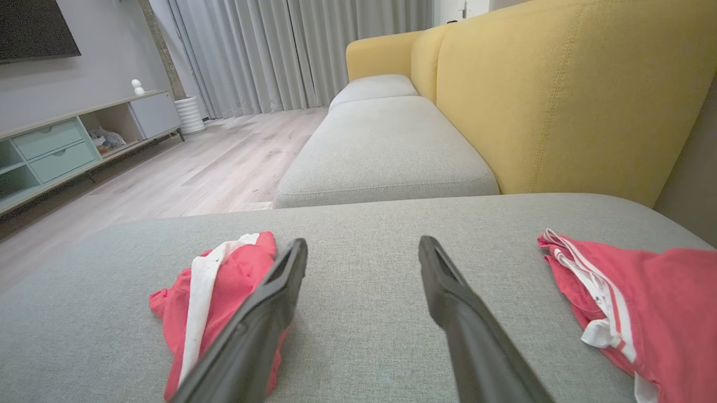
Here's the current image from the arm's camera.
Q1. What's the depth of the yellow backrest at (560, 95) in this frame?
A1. 19.1 in

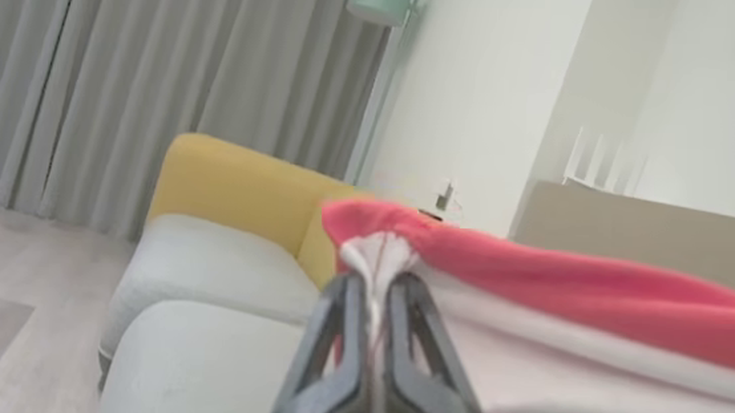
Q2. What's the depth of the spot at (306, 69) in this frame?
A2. 141.2 in

